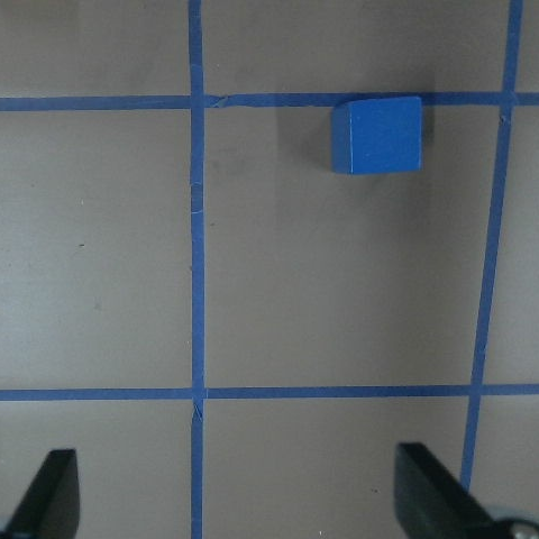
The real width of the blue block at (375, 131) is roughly 6.1 centimeters.
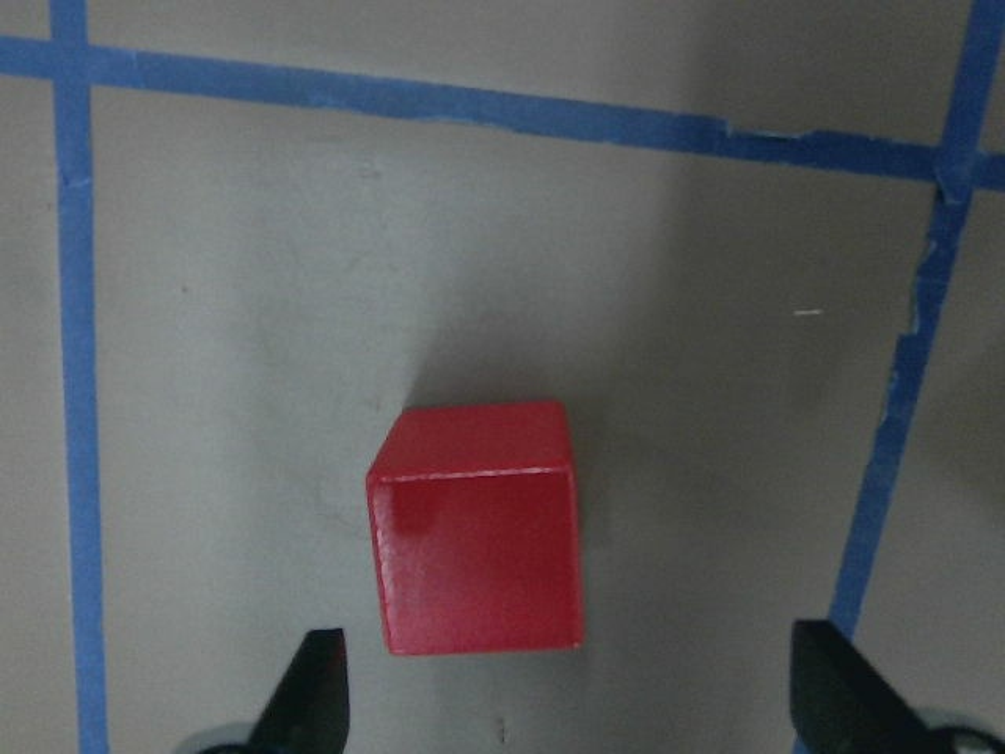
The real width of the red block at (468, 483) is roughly 4.7 centimeters.
